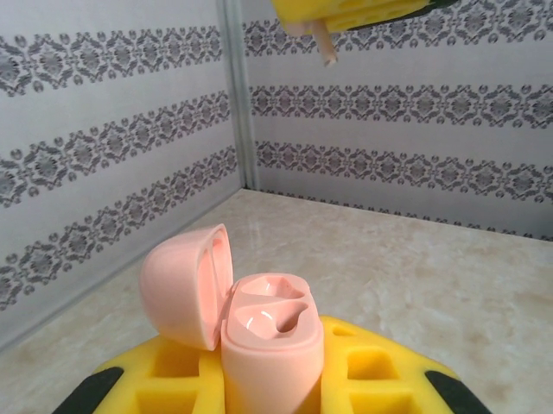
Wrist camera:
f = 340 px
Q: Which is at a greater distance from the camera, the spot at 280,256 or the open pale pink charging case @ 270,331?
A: the spot at 280,256
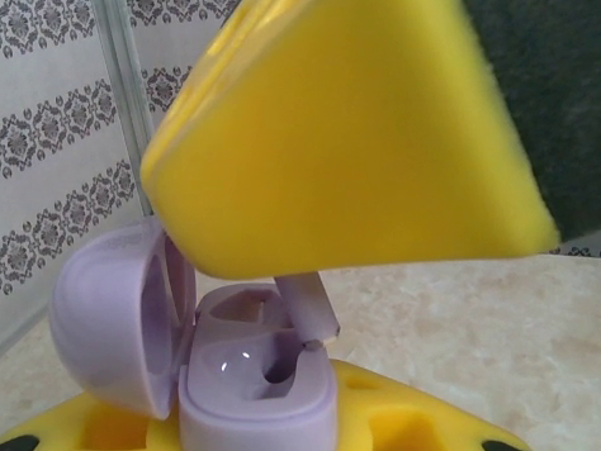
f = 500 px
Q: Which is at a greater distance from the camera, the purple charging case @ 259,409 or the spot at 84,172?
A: the spot at 84,172
